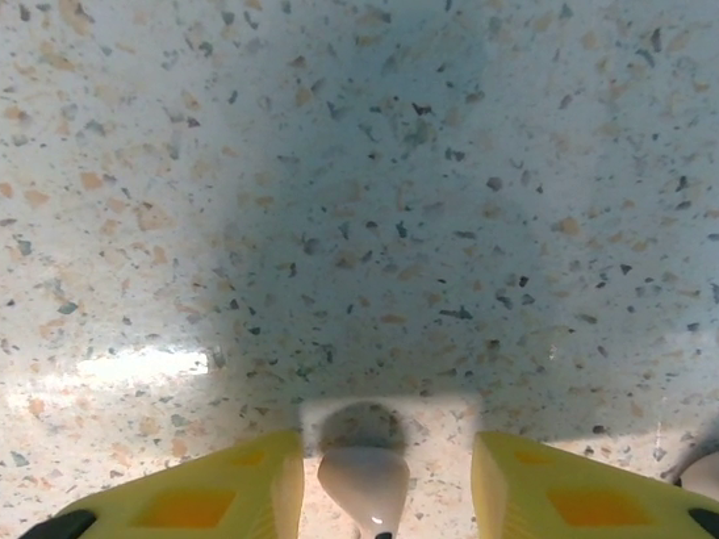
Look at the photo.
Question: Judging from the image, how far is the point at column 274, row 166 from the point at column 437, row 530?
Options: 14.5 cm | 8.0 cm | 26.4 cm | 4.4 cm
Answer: 8.0 cm

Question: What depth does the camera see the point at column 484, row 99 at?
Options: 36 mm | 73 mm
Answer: 73 mm

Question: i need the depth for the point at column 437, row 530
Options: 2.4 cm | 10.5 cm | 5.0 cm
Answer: 10.5 cm

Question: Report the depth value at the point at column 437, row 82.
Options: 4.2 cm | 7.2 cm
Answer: 7.2 cm

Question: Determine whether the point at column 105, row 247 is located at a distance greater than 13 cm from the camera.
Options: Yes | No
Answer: No

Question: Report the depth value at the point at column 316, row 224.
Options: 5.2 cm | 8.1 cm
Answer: 8.1 cm

